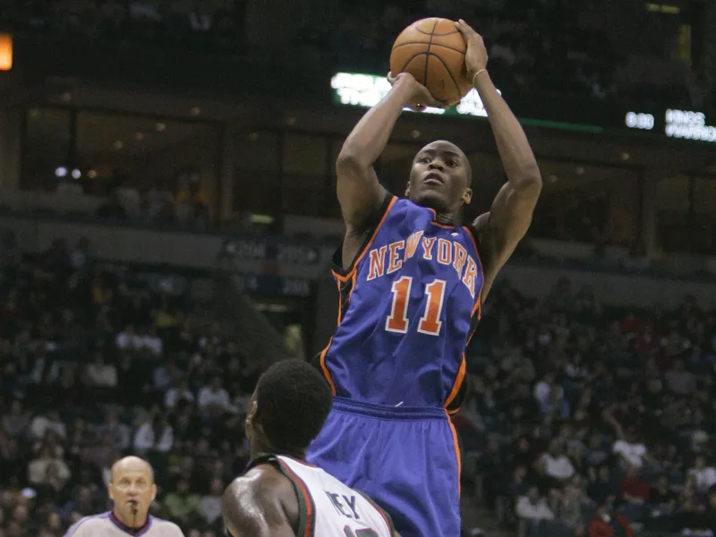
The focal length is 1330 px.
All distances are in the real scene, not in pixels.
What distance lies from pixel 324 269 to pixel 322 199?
3.35 meters

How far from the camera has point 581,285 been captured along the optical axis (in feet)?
77.1

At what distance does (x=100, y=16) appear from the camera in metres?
20.1

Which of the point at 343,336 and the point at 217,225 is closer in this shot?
the point at 343,336

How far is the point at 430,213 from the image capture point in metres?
4.71

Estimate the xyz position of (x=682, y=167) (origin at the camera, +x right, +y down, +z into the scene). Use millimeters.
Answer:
(6524, -2025, 26734)

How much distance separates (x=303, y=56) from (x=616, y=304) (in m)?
7.18

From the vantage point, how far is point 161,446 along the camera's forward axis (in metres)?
15.0

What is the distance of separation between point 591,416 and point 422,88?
14.7 meters

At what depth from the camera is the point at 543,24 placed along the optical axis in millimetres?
24312

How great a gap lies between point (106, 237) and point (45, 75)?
8.79 feet

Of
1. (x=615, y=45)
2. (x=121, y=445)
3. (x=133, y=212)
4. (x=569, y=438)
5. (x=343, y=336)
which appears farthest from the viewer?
(x=615, y=45)

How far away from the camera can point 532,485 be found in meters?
16.5

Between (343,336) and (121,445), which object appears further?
(121,445)

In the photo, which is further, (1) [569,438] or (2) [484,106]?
(1) [569,438]

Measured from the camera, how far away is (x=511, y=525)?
53.1 feet

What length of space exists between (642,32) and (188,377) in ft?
46.4

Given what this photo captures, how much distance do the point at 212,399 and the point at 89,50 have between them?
253 inches

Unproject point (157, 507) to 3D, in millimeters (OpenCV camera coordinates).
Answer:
(-1936, 2317, 12867)

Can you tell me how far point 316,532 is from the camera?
10.8 ft

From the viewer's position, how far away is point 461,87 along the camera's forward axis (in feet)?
15.7

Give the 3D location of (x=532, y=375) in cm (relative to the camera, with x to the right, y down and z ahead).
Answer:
(248, 153, 1897)

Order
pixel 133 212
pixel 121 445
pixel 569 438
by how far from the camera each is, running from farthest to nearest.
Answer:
pixel 133 212 → pixel 569 438 → pixel 121 445
